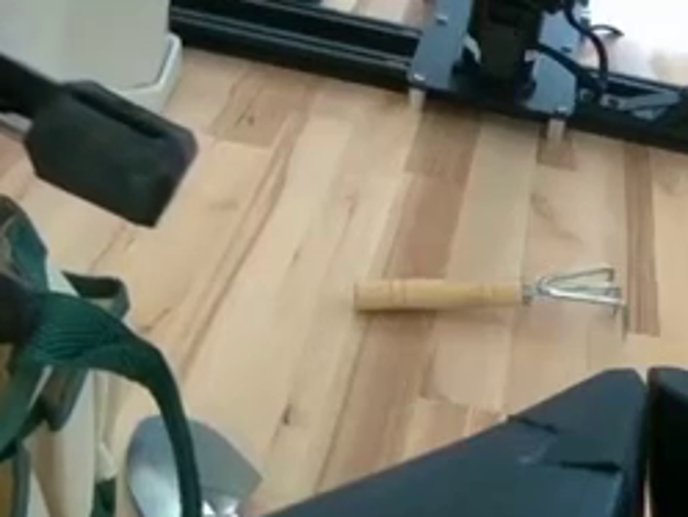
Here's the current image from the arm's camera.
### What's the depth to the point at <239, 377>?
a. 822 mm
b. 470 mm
b

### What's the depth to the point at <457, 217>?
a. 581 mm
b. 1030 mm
a

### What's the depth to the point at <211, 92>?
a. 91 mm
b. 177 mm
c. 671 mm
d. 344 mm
c

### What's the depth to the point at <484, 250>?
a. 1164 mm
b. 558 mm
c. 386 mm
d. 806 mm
b

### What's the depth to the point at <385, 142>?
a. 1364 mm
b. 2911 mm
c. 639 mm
c

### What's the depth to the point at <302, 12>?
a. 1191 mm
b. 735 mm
b

